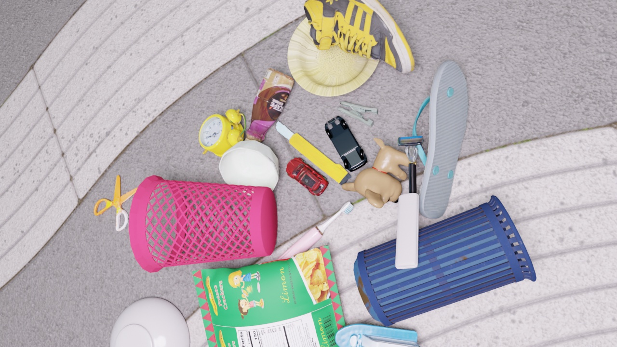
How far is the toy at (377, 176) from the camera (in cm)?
78.0
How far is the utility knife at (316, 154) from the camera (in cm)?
86.1
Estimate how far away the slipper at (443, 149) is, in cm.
77.0
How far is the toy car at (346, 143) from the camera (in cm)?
83.4
